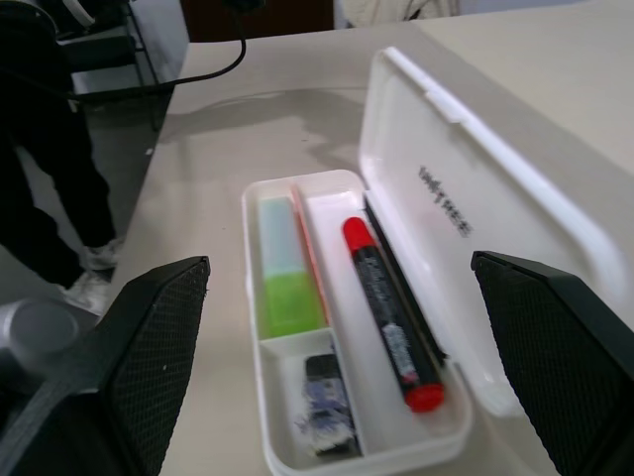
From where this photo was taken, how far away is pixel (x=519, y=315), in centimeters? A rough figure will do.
8 cm.
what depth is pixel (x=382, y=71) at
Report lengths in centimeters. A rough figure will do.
24 cm.
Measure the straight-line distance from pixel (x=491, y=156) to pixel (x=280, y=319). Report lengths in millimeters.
125 mm.
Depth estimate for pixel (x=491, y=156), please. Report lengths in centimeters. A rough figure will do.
15 cm.
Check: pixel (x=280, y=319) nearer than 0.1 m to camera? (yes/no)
No.
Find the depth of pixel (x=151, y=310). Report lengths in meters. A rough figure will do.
0.07 m.
